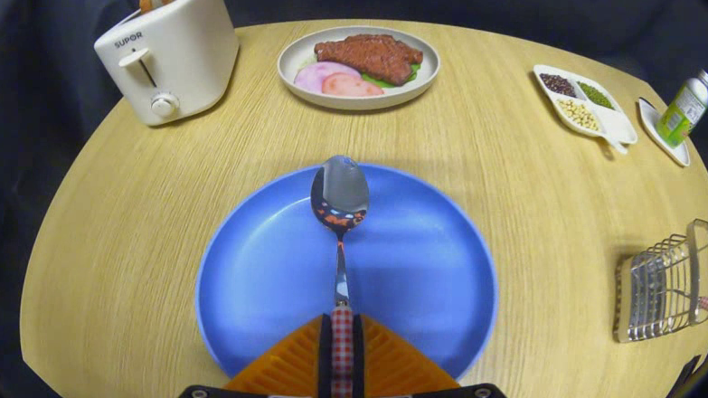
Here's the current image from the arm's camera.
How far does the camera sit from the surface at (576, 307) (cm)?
17.7 centimeters
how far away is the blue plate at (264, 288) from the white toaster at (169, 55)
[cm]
27.8 centimeters
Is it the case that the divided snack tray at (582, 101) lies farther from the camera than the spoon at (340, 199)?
yes
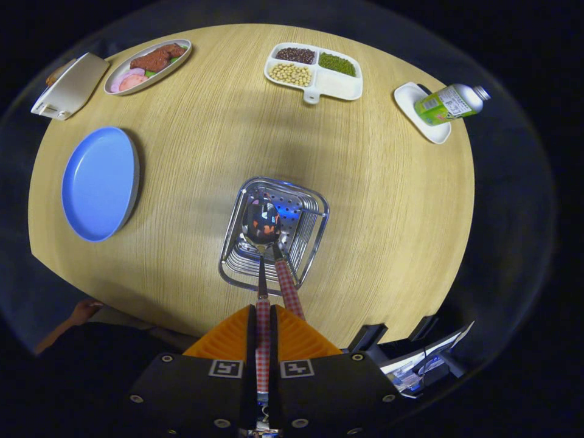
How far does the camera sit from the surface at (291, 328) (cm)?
10.1 centimeters
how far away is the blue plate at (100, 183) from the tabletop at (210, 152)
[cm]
20.2 centimeters
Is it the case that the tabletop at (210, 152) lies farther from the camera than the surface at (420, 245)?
no
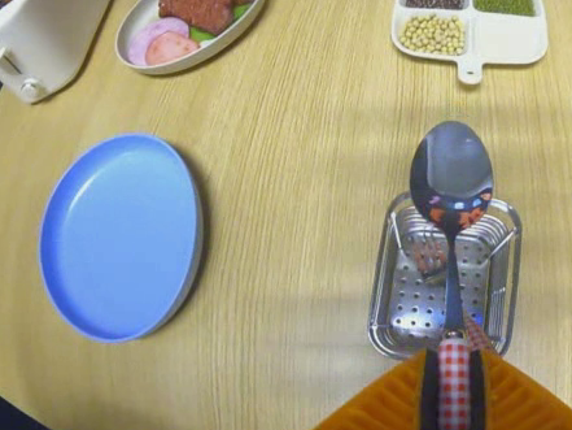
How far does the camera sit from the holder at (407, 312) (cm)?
26.2 centimeters
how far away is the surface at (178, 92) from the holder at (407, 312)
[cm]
33.6 centimeters
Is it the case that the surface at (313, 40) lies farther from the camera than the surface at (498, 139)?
yes
